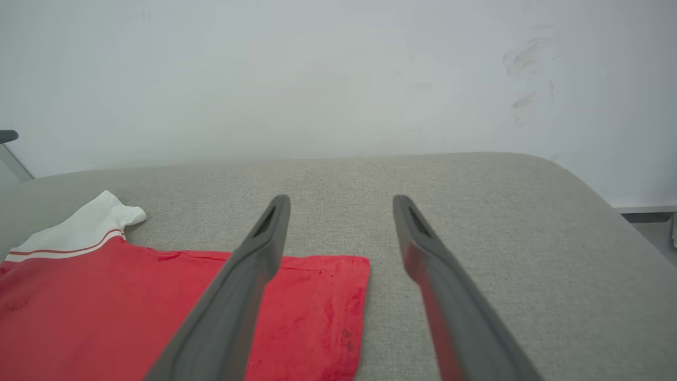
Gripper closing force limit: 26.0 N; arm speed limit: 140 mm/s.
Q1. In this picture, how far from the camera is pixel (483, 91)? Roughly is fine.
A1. About 21 inches.

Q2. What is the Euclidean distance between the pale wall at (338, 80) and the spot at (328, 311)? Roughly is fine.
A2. About 18 inches.

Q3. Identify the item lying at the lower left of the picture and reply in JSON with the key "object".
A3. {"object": "red and white fabric garment"}

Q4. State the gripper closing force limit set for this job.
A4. The gripper closing force limit is 26.0 N.

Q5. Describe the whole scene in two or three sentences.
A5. Two dark gripper fingers reach over a grey surface with rounded far corners. A red and white piece of fabric, which looks like a garment, lies on the left side of the surface. Behind it is a pale wall with a few scuff marks at the upper right.

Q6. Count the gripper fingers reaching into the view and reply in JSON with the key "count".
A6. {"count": 2}

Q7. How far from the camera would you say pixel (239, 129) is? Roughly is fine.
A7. About 24 inches.

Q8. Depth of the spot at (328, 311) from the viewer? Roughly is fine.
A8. About 8 inches.

